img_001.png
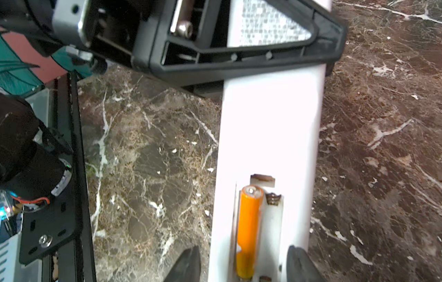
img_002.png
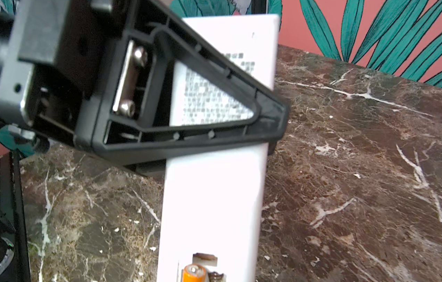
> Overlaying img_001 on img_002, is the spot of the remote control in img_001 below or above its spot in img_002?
above
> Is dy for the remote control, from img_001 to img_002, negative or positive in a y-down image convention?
positive
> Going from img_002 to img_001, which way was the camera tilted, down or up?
down
